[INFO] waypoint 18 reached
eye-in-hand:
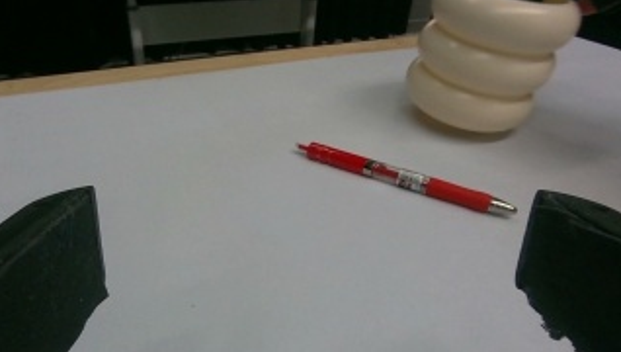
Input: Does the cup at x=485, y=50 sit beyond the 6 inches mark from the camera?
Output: yes
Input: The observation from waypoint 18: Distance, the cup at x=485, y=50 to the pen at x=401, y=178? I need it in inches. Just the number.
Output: 4.5
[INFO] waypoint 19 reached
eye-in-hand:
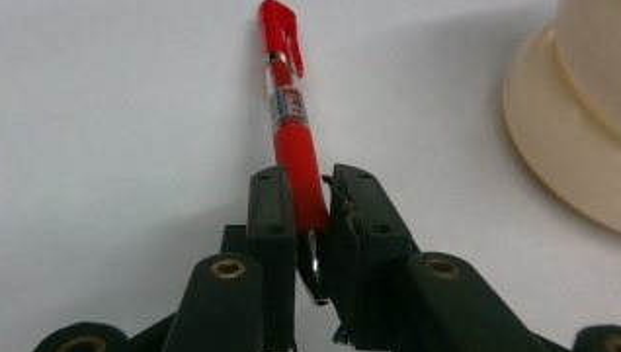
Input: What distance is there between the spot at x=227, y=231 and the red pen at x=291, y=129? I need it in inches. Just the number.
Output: 1.8
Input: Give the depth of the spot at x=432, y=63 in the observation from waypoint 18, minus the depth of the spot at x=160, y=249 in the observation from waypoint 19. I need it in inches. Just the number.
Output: 8.3
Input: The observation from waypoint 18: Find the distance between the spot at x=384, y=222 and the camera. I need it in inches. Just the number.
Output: 10.3
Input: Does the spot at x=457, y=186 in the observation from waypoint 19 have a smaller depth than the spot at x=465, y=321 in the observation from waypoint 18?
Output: yes
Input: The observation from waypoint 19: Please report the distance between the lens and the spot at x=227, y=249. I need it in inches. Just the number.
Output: 3.4
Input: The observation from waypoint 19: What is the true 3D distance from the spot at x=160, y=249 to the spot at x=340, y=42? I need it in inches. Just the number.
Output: 4.8
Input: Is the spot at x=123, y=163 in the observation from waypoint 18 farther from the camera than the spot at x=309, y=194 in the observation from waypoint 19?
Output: yes
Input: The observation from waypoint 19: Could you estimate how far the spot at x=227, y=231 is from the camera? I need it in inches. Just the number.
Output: 3.6
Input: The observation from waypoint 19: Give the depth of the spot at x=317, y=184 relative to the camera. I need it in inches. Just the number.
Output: 4.4
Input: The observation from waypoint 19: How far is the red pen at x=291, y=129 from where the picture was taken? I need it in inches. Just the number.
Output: 5.0
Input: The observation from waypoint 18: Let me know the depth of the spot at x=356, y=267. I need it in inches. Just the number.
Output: 9.0
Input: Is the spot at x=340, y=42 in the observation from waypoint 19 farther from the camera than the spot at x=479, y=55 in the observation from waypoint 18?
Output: no
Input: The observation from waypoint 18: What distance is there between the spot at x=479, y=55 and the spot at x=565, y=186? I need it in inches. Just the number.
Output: 4.4
